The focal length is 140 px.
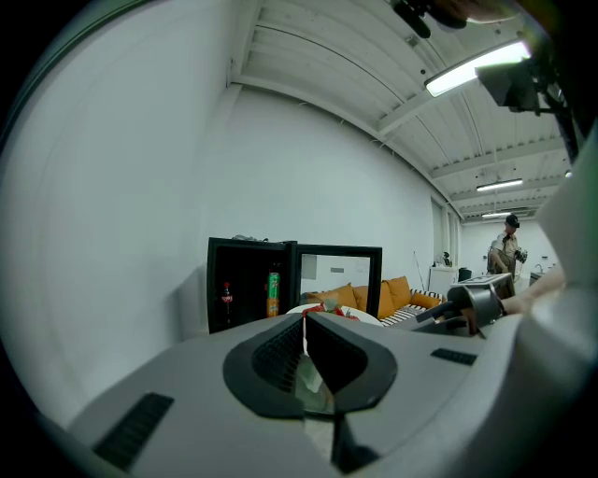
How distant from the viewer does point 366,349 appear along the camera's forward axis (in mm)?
51

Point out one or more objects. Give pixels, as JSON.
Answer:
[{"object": "strawberries", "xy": [321, 309]}]
